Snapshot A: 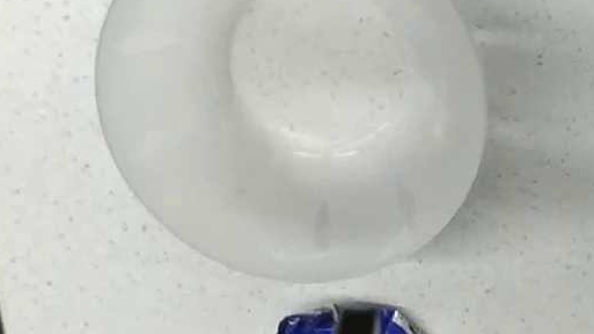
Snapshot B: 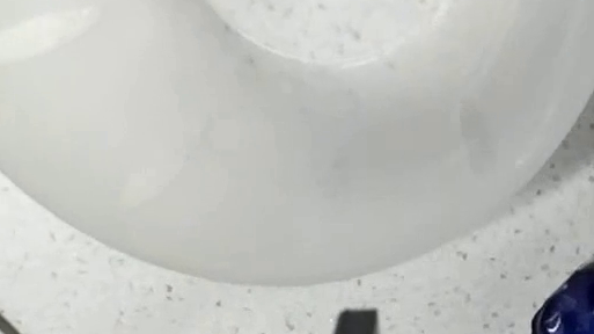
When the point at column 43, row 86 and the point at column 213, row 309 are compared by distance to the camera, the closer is the point at column 43, row 86.
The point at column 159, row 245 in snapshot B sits 26 cm from the camera.
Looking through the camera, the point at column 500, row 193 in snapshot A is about 54 cm away.
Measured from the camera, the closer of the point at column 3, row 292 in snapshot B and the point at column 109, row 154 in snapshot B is the point at column 109, row 154 in snapshot B.
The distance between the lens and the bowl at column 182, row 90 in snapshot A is 51 cm.
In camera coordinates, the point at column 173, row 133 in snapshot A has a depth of 50 cm.
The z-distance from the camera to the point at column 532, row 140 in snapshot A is 52 cm.
